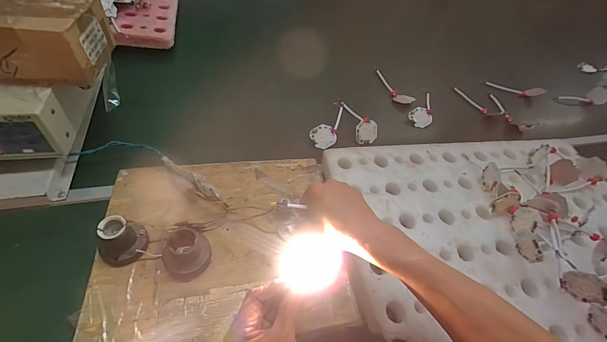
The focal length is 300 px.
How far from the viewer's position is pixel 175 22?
0.752 meters

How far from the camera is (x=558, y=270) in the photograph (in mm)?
414

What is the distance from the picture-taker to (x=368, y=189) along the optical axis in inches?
19.25

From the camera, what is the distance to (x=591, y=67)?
861 mm

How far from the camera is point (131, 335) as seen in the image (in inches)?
13.39

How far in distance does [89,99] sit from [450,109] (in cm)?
74.6

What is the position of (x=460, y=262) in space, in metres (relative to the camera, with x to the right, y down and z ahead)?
(0.227, 0.133, 0.432)

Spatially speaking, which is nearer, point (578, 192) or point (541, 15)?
point (578, 192)

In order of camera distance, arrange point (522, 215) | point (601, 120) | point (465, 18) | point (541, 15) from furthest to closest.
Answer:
point (465, 18) → point (541, 15) → point (601, 120) → point (522, 215)

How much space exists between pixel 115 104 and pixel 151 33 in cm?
26.9

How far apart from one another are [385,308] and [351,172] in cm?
21.3

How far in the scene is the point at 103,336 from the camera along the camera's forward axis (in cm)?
33.6

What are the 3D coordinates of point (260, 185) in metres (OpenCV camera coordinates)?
(-0.070, 0.024, 0.487)

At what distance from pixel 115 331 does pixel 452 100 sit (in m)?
0.775

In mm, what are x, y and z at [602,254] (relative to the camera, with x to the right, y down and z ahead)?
(435, 121, 433)

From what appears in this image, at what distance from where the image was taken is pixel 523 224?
0.446m

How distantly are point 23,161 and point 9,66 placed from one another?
132 millimetres

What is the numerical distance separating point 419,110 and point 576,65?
2.142ft

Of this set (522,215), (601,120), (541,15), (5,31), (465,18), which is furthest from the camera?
(465,18)

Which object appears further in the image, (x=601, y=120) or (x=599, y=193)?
(x=601, y=120)

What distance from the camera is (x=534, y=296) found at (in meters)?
0.419

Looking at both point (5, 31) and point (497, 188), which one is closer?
point (5, 31)

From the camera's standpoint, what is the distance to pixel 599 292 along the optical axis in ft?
1.275
